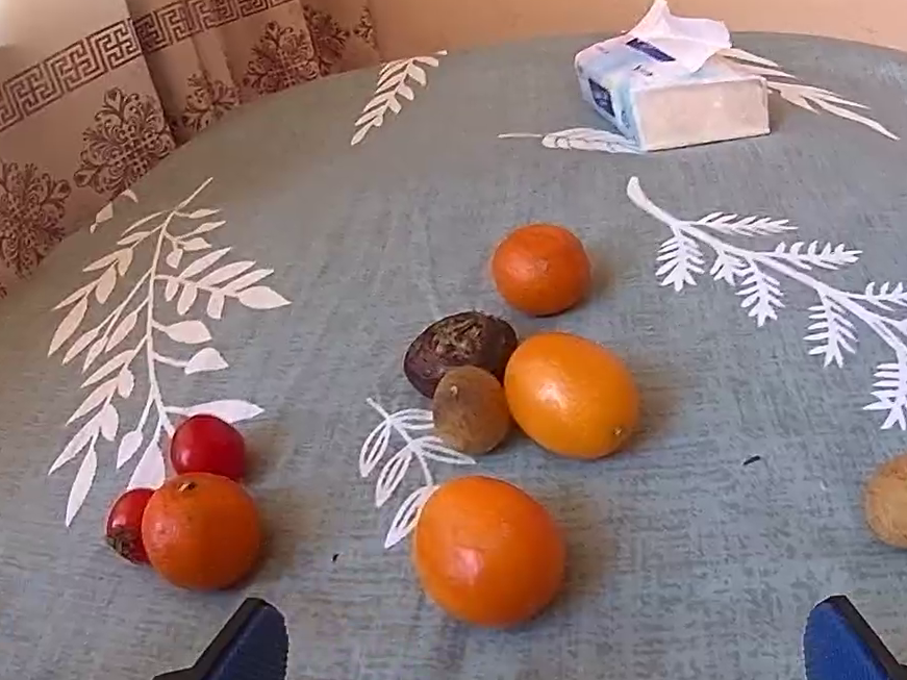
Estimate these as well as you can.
Assuming x increases rightward, does the tissue box at x=636, y=83 have a smaller x-coordinate than the image's centre pixel?
no

Is a rightward sweep from the image centre the one that risks meeting the tissue box at x=636, y=83?
yes

